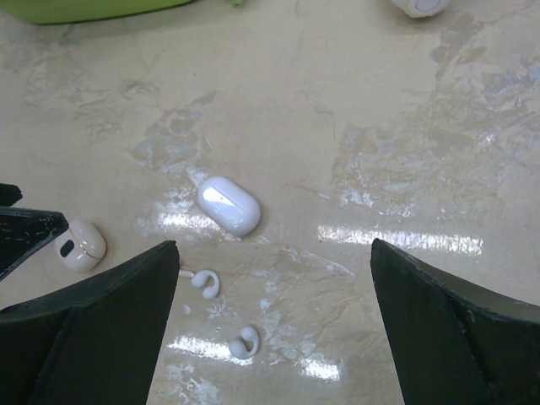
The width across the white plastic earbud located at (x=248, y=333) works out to 2.7 centimetres.
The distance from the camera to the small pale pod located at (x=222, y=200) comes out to 30.5 centimetres.
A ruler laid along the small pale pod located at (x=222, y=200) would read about 6.6 centimetres.
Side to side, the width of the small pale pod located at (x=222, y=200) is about 3.8 centimetres.
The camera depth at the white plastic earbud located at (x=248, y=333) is 28.8 centimetres.
